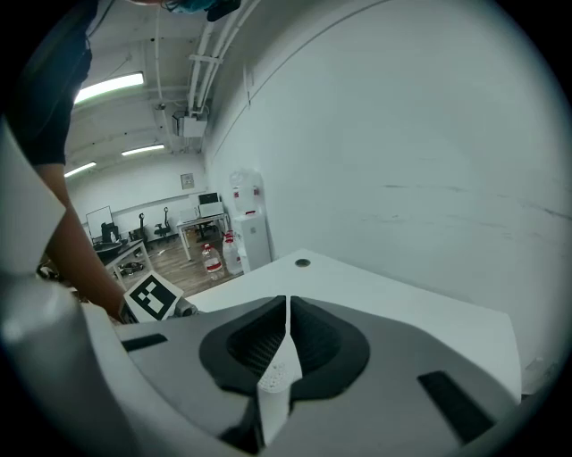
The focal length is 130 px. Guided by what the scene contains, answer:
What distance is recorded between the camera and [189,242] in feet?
11.443

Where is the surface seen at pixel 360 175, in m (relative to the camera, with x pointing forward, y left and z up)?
(0.577, -0.346, 0.261)

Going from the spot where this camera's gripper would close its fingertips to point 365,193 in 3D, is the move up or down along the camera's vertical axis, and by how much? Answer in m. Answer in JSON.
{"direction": "up", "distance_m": 0.228}

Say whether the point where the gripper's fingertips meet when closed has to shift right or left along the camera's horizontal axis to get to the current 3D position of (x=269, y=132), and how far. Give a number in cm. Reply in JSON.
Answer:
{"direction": "left", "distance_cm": 15.4}

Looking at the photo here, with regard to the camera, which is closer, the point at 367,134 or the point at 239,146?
the point at 367,134

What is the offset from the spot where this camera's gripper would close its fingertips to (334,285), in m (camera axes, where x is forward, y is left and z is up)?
(0.315, -0.162, -0.132)

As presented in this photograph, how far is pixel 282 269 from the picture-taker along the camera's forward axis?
0.555 metres

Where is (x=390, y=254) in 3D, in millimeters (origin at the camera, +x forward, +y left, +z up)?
(551, -484, -119)

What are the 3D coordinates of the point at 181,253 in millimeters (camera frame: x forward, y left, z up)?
(2747, 2555, -579)

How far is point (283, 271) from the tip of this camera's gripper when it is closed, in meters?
0.445

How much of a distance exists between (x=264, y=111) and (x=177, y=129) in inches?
110.09

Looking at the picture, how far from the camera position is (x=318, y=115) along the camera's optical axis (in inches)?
24.95

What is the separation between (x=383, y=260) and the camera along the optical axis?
58.2cm

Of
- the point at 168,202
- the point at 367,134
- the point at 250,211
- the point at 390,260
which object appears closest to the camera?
the point at 367,134

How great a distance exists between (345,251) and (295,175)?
24.17 inches

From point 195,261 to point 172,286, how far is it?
2869mm

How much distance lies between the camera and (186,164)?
3947 millimetres

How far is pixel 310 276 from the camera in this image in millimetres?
488

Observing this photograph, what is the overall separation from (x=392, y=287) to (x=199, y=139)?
5.211 metres

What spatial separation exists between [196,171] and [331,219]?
5.416 meters

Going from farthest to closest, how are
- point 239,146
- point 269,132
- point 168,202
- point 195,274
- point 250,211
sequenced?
point 168,202
point 195,274
point 239,146
point 250,211
point 269,132

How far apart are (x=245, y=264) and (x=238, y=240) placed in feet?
0.976

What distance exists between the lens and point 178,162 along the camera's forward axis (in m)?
3.767

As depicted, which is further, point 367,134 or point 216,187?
point 216,187

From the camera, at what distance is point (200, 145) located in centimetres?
375.0

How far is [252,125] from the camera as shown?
3.884 ft

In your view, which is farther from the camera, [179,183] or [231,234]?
[179,183]
